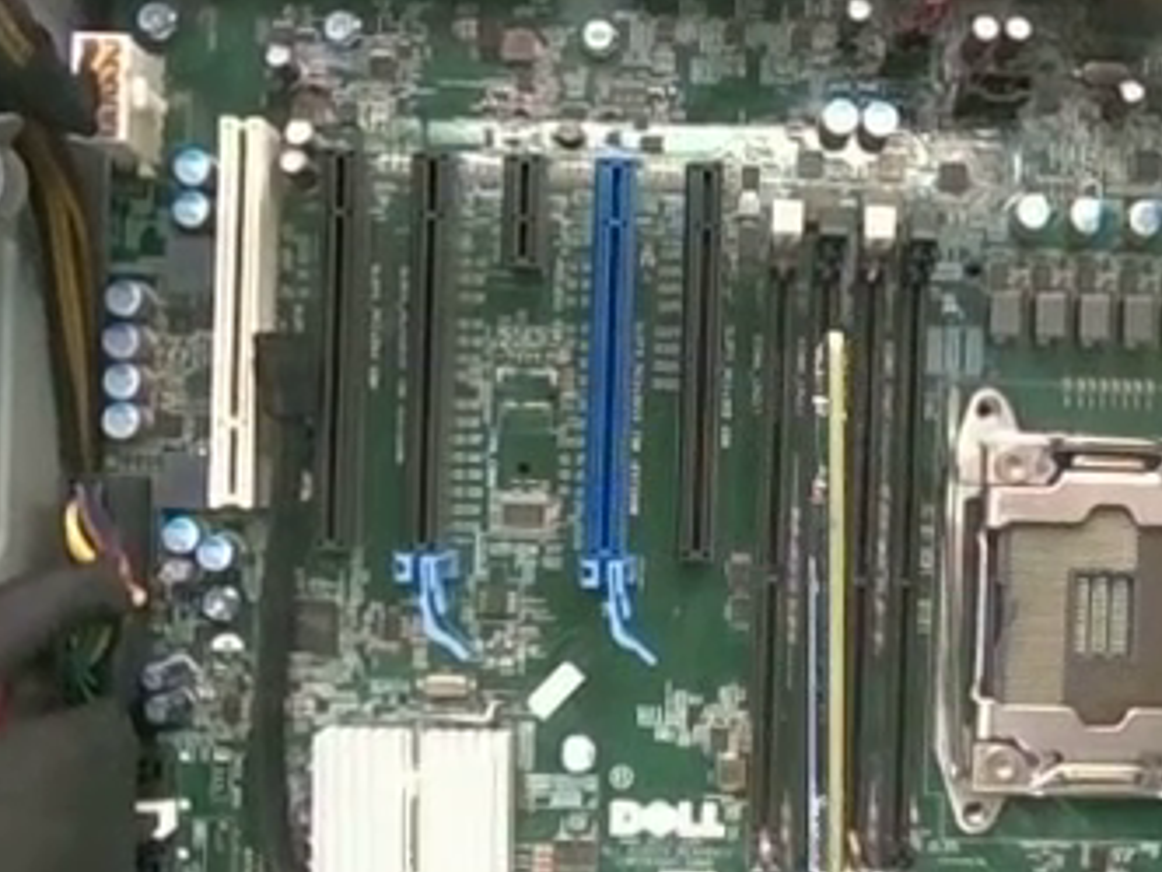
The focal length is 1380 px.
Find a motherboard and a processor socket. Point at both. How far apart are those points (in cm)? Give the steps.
Motherboard: pixel (803, 481), depth ≈ 31.9 cm
Processor socket: pixel (1100, 558), depth ≈ 32.2 cm
Difference across the image ≈ 7.2 cm
Depth difference = 32.2 − 31.9 = 0.3 cm
Distance = √(difference across the image² + depth difference²) = √(7.2² + 0.3²) = 7.2 cm
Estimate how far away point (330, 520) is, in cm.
30.7
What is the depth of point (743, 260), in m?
0.319
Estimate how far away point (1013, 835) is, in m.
0.325
